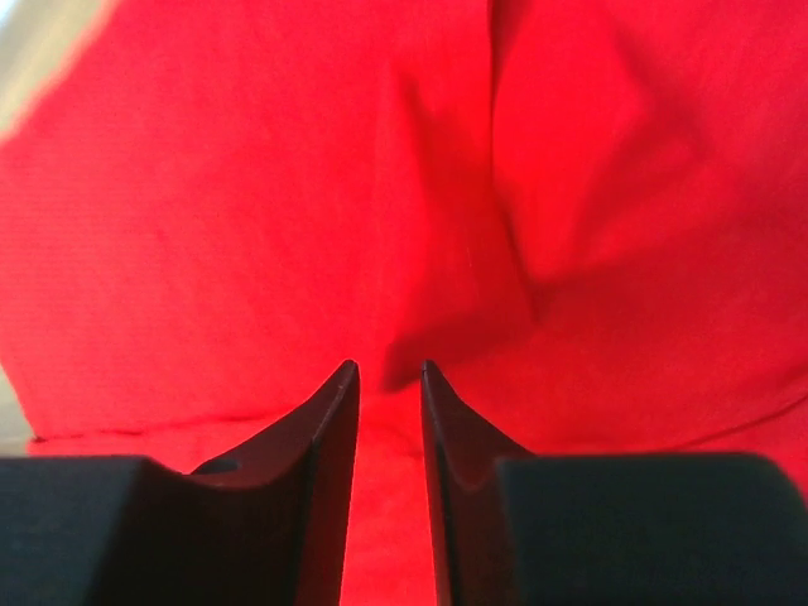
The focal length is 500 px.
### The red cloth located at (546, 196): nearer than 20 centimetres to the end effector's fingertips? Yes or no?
yes

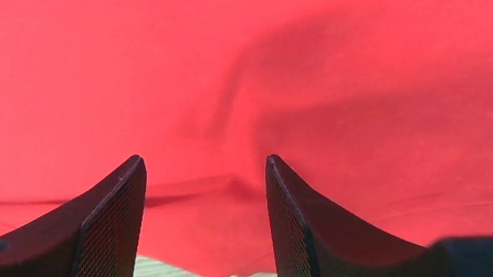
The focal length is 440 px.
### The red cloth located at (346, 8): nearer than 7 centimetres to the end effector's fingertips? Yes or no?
no

